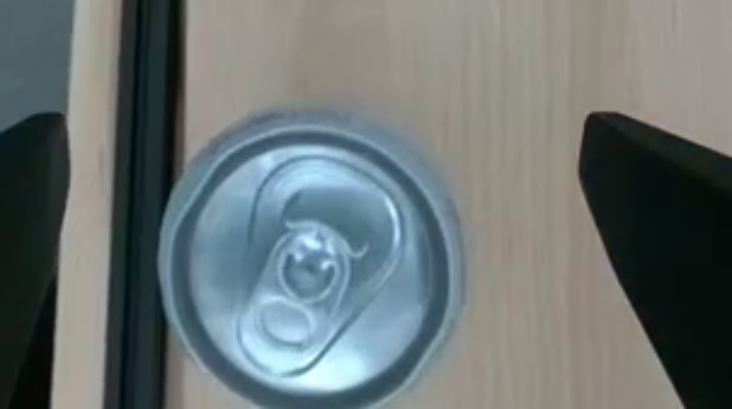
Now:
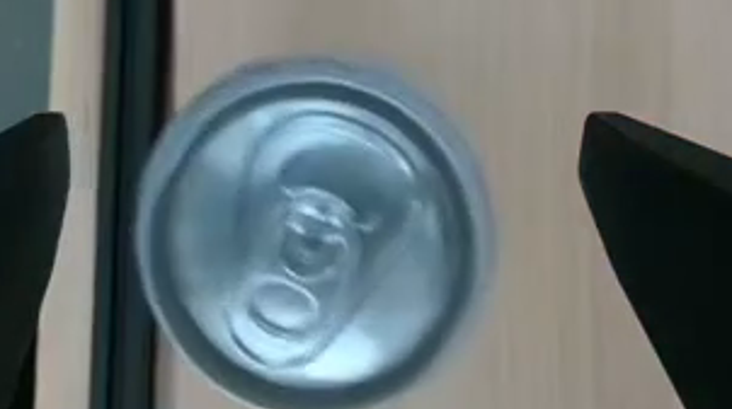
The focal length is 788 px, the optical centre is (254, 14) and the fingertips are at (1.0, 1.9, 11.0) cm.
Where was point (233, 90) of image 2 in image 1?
[243, 136]
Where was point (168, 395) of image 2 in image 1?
[177, 405]
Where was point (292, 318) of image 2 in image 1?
[293, 333]
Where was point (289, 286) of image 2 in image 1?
[291, 306]
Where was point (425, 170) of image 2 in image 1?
[406, 207]
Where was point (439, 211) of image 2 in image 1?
[419, 241]
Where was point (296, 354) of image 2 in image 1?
[297, 365]
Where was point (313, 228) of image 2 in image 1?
[311, 256]
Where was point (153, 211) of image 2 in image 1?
[175, 243]
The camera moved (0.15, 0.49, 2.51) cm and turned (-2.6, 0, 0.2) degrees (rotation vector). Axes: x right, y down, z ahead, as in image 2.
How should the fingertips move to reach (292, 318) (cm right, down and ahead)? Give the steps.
Same point in image 1: (293, 333)
Lens distortion: small, but the shift is too small to rely on once the turn is undone
Depth by eye ≈ 12.4 cm
Right of the camera = (x − centre x) × depth ÷ focal length = (292 − 254) × 12.4 ÷ 788 = 0.6 cm
Down from the camera = (y − centre y) × depth ÷ focal length = (318 − 14) × 12.4 ÷ 788 = 4.8 cm
Offset = (right, down, depth) − fingertips = (0.6, 4.8, 12.4) − (1.0, 1.9, 11.0) = (-0.4, 2.9, 1.4) cm
If I closed now, would that point be between the fingertips? no
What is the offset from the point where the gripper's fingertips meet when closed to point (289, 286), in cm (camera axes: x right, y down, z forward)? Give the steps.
Same point in image 1: (291, 306)
Lens distortion: small
Without the rotation = (291, 306) rotated by (2.6, 0, -0.2) degrees = (291, 266)
Parallax in y = 266 − 286 = -20 px
Pixels from centre = 266 − 14 = 252 px
Depth = (focal length × move down − pixels from centre × move ahead) ÷ parallax = (788 × 0.49 − 252 × 2.51) ÷ (-20) = (386.12 − 632.52) ÷ (-20) = -246.4 ÷ (-20) = 12.3 cm
Right of the camera = (x − centre x) × depth ÷ focal length = (289 − 254) × 12.3 ÷ 788 = 0.5 cm
Down from the camera = (y − centre y) × depth ÷ focal length = (286 − 14) × 12.3 ÷ 788 = 4.2 cm
Offset = (right, down, depth) − fingertips = (0.5, 4.2, 12.3) − (1.0, 1.9, 11.0) = (-0.5, 2.3, 1.3) cm
If I closed now, would that point be between the fingertips? no
